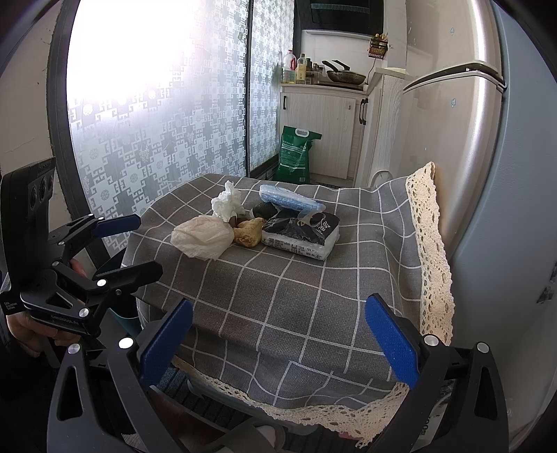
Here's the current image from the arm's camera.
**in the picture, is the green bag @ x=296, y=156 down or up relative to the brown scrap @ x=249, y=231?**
Up.

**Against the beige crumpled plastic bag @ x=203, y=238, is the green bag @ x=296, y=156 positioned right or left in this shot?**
Right.

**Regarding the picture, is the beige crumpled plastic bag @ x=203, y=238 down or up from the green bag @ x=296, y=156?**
Down.

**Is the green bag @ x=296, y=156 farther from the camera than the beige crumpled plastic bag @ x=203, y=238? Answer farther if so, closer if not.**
Farther.

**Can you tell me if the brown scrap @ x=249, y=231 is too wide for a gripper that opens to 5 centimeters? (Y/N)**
N.

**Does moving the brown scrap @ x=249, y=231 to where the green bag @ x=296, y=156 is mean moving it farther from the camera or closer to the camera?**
Farther.

